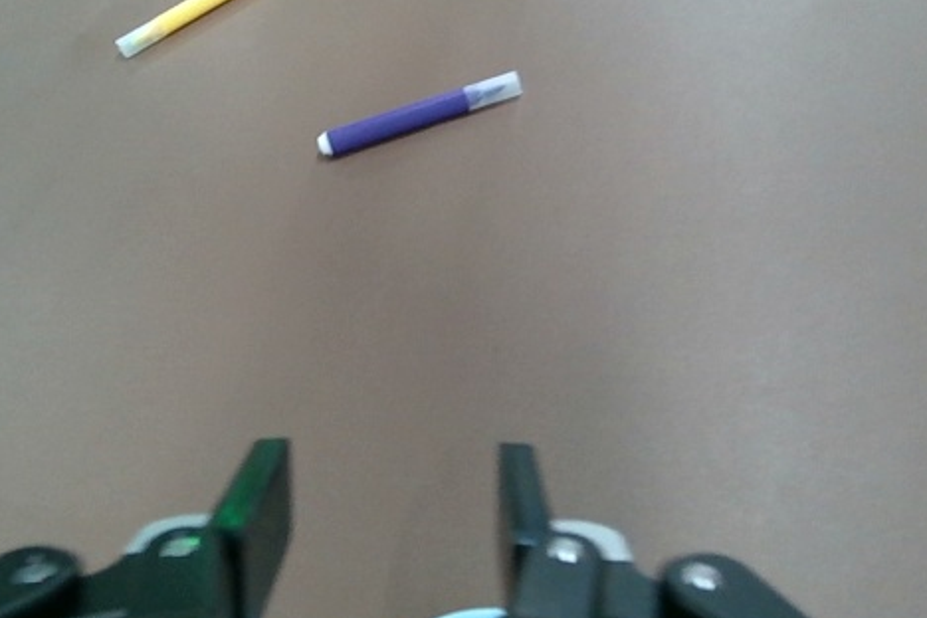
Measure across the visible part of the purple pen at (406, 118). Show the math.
True size: about 13.4 cm
Opposite edges: (318, 148), (519, 81)
Size in pixels = sqrt((519 - 318)^2 + (148 - 81)^2) = 212 px
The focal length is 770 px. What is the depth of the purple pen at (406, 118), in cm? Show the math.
Distance from the camera = focal length * true size / size in pixels = 770 * 13.4 / 212 = 48.7 cm
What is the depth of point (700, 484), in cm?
31.3
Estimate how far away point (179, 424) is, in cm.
37.2
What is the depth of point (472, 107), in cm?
48.8
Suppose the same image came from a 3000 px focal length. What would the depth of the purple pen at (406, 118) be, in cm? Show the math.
Distance from the camera = focal length * true size / size in pixels = 3000 * 13.4 / 212 = 189.6 cm
